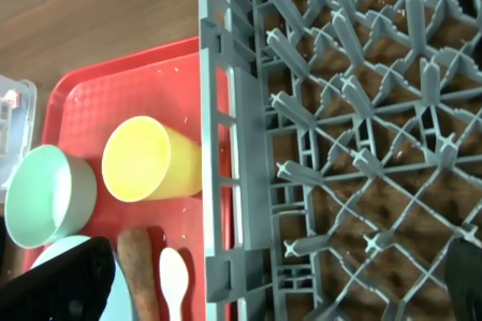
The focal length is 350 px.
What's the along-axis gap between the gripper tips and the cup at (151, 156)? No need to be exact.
23 centimeters
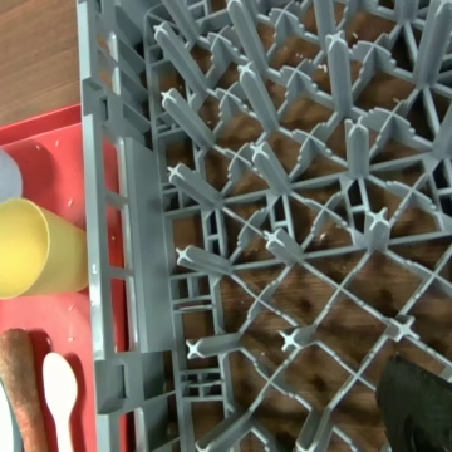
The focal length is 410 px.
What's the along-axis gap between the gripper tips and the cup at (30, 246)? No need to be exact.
23 centimeters
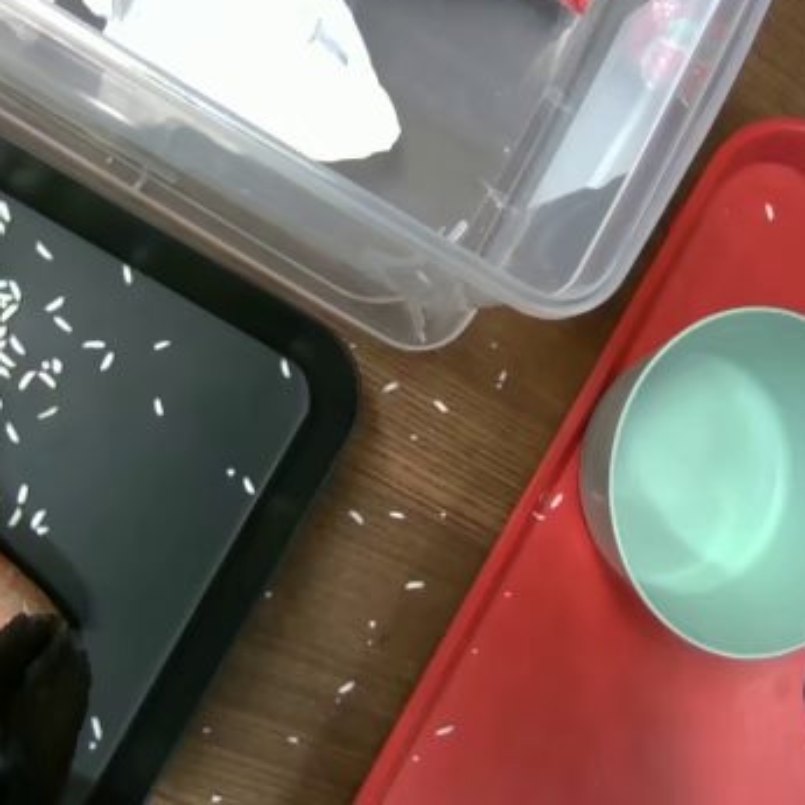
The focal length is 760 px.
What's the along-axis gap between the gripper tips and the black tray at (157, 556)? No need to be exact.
12 centimeters
